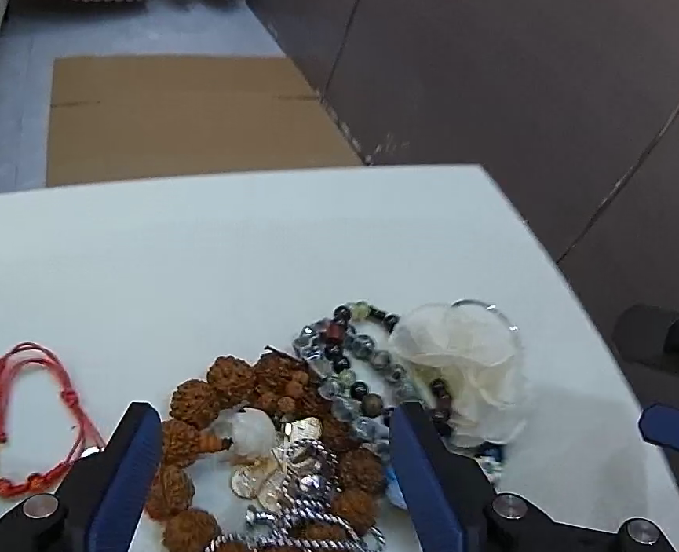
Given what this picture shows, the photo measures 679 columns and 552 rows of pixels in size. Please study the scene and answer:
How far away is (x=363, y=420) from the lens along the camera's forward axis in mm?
172

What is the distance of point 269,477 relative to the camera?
16.2cm

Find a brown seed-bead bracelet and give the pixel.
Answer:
(189, 524)

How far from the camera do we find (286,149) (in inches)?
40.76

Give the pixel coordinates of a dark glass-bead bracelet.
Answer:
[343, 362]

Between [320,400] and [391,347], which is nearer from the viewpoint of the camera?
[320,400]

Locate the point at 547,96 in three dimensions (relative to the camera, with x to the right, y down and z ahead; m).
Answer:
(0.323, -0.269, 0.654)

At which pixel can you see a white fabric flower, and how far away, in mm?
(465, 376), 198 mm

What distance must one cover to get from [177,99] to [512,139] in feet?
2.467

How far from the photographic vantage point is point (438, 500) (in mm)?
80

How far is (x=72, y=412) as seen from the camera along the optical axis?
0.514 ft

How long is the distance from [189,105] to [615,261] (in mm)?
929

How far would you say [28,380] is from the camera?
0.156 metres

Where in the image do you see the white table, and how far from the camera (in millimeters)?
[143, 289], 201 millimeters

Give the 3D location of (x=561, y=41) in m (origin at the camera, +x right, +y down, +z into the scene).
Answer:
(0.341, -0.344, 0.607)

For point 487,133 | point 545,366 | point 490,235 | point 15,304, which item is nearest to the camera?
point 15,304

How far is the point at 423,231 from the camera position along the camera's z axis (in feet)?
0.945

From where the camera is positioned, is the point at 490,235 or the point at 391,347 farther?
the point at 490,235

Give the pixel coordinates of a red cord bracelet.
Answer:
(26, 422)

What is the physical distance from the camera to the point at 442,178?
0.330 meters

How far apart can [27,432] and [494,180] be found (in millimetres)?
768

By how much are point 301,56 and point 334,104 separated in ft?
0.747
